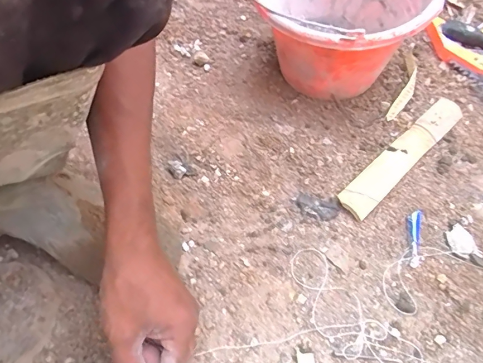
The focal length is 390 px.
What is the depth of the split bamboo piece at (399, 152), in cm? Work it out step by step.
Opposite edges: (347, 210), (455, 102)
True span ≈ 21.0 cm
Span in the image = √((455 − 347)² + (210 − 102)²) = 153 px
Distance = focal length × true span / span in the image = 390 × 21.0 / 153 = 53.5 cm
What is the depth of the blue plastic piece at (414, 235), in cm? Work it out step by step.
Opposite edges: (414, 211), (414, 268)
True span ≈ 6.9 cm
Span in the image = 268 − 211 = 57 px
Distance = focal length × true span / span in the image = 390 × 6.9 / 57 = 47.2 cm
